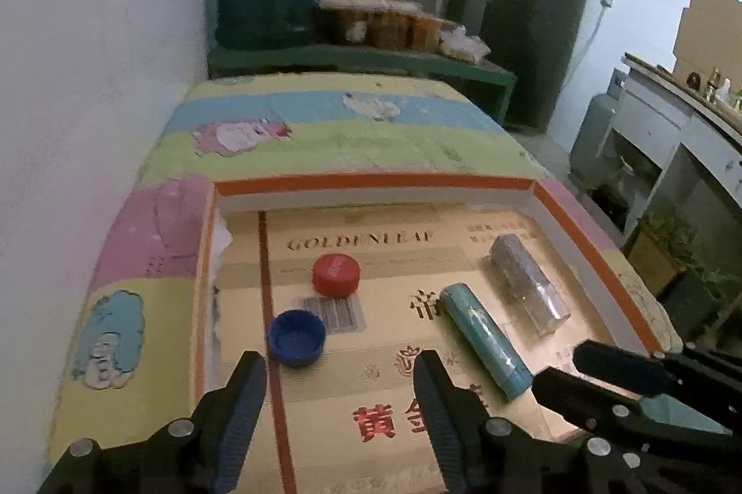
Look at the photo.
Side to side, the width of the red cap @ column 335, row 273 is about 2.9 cm.
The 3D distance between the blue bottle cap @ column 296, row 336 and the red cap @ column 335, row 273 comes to 4.6 cm.
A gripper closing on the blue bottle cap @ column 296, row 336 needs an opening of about 3.0 cm.
